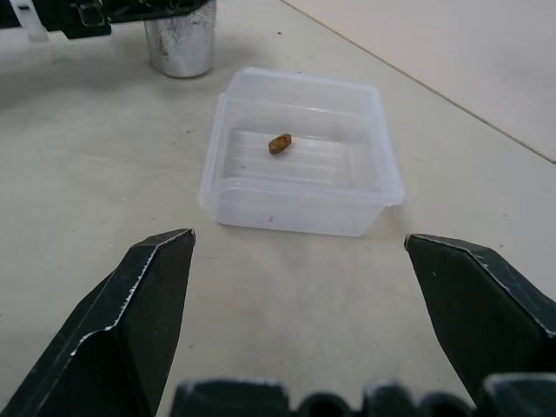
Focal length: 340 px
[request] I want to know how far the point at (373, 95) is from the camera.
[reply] Roughly 26.1 centimetres from the viewpoint.
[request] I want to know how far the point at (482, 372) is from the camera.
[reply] Roughly 7.1 centimetres from the viewpoint.
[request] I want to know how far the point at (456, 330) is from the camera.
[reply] Roughly 8.0 centimetres from the viewpoint.
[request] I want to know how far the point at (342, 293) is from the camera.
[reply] Roughly 18.7 centimetres from the viewpoint.
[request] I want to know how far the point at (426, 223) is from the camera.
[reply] Roughly 22.5 centimetres from the viewpoint.
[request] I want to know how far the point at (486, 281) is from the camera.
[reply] Roughly 6.9 centimetres from the viewpoint.
